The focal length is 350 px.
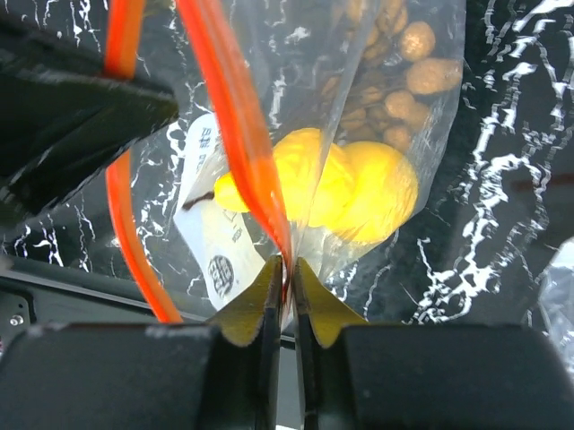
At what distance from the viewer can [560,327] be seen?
340 millimetres

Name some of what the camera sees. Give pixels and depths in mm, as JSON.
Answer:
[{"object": "zipper", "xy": [230, 117], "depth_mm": 114}]

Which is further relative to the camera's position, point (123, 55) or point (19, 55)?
point (123, 55)

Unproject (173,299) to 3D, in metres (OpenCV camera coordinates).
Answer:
(-0.138, 0.096, 0.414)

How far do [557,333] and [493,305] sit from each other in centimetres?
6.1

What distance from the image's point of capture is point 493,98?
11.84 inches

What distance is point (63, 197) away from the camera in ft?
0.462

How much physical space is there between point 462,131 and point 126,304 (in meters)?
0.415

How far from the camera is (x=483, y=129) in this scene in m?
0.310

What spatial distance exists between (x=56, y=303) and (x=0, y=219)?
0.392 metres

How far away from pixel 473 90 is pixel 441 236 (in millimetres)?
135

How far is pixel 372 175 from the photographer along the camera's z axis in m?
0.238

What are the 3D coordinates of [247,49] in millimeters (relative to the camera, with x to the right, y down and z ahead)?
(-40, -154, 318)

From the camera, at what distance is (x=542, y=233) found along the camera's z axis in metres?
0.330

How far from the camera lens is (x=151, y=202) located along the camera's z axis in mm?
380

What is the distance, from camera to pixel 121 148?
15.5 cm

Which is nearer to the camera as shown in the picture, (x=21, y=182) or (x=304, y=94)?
(x=21, y=182)

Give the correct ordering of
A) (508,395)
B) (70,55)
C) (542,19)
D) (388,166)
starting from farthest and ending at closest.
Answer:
(542,19)
(388,166)
(70,55)
(508,395)
